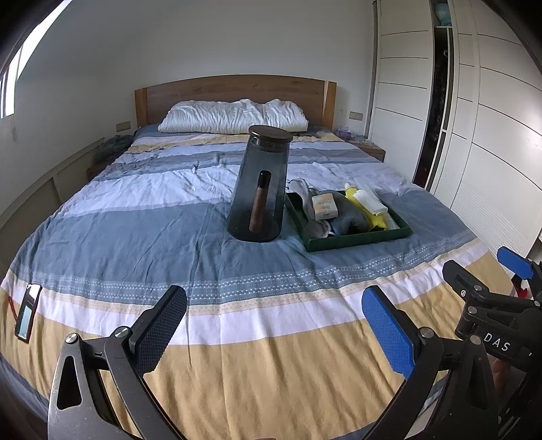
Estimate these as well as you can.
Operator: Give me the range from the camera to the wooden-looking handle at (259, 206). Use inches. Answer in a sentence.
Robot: The camera sees the wooden-looking handle at (259, 206) at a depth of 14.4 inches.
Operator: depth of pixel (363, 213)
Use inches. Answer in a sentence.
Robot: In this image, the depth of pixel (363, 213) is roughly 17.9 inches.
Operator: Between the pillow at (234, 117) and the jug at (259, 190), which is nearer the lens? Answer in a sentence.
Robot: Of the jug at (259, 190) and the pillow at (234, 117), the shallower in depth is the jug.
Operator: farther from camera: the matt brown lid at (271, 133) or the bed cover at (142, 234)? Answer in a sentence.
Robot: Of the two, the matt brown lid at (271, 133) and the bed cover at (142, 234), the farther is the bed cover.
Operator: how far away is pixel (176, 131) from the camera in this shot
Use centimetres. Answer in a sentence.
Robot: The estimated depth of pixel (176, 131) from the camera is 120.7 centimetres.
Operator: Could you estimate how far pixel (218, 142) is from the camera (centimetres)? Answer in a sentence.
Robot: The distance from the camera to pixel (218, 142) is 118.2 centimetres.
